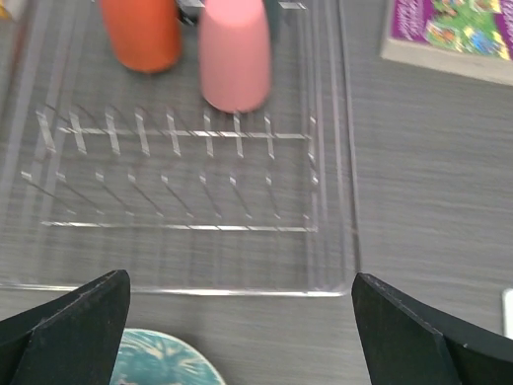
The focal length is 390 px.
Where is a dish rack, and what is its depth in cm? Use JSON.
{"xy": [113, 170], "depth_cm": 43.5}
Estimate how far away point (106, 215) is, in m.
0.418
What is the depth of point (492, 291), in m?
0.406
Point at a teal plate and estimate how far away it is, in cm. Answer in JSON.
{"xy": [160, 372], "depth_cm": 35.9}
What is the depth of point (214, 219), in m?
0.421
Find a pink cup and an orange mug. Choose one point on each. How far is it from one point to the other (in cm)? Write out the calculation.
Pink cup: pixel (235, 39), depth ≈ 34.6 cm
Orange mug: pixel (142, 27), depth ≈ 39.1 cm
Difference in the image plane ≈ 10.3 cm
Depth difference = 39.1 - 34.6 = 4.5 cm
Distance = √(difference in the image plane² + depth difference²) = √(10.3² + 4.5²) = 11.2 cm
